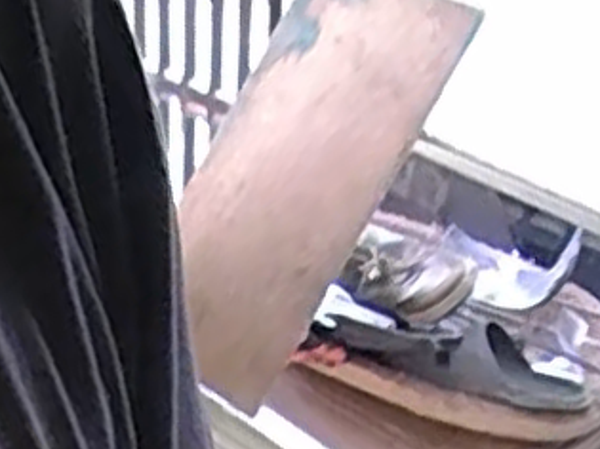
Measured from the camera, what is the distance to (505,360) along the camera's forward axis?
1.383 m

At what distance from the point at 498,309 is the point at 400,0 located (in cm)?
42.4

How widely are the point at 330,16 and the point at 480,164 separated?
13.52 inches

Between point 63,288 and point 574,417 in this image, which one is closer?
point 63,288

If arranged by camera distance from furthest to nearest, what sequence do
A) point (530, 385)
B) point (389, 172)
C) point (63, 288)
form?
point (530, 385) > point (389, 172) > point (63, 288)

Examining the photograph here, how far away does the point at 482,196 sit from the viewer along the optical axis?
202.4 cm

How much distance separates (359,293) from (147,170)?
1133 mm

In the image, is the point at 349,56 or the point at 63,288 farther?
the point at 349,56

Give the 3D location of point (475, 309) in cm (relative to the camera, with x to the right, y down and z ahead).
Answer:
(21.7, 10.5, 147.7)

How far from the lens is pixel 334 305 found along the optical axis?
4.594ft

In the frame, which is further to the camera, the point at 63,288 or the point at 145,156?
the point at 145,156

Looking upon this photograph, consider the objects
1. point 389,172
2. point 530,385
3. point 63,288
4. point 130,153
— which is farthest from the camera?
point 530,385

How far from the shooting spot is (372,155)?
1236 millimetres

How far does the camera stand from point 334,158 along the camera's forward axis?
1.254 metres

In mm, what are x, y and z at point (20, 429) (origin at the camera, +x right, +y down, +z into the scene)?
(-58, 42, 243)

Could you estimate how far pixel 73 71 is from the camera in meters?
0.277

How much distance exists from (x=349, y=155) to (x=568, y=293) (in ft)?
1.412

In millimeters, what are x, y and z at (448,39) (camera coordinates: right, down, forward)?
(146, -182, 1194)

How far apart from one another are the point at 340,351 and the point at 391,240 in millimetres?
177

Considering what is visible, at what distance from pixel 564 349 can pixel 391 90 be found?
437 millimetres

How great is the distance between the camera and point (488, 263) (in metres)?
1.508

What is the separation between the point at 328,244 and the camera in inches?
49.13

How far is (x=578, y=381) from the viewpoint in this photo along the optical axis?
4.568 feet
